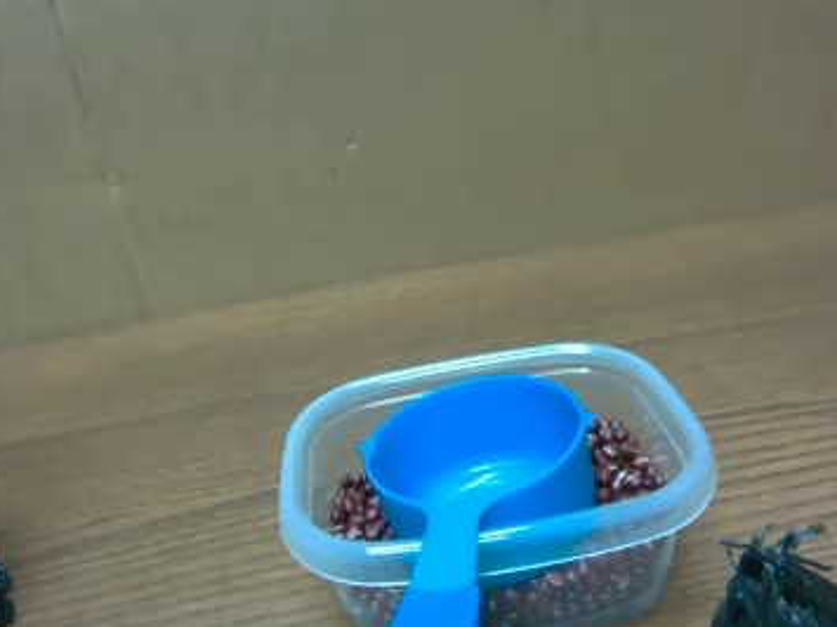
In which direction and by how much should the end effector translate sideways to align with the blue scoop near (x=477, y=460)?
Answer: 5.0 centimeters to the right
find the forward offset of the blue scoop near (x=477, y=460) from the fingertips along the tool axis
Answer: approx. 20.5 centimeters
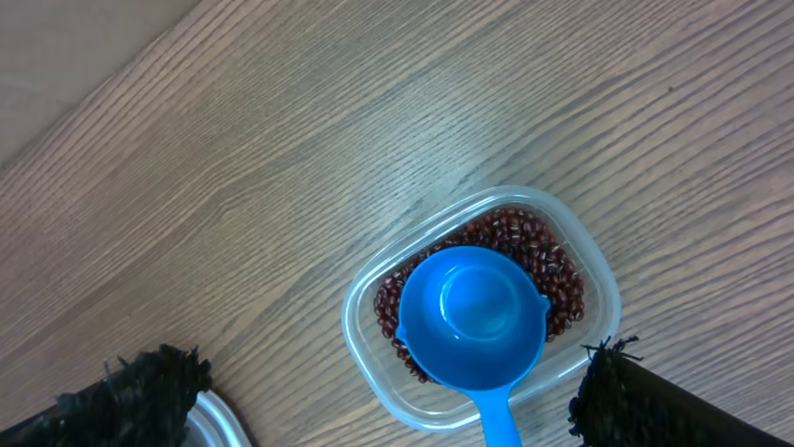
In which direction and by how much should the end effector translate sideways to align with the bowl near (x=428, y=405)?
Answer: 2.2 centimeters to the right
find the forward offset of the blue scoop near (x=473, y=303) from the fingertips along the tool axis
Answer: approx. 15.3 centimeters
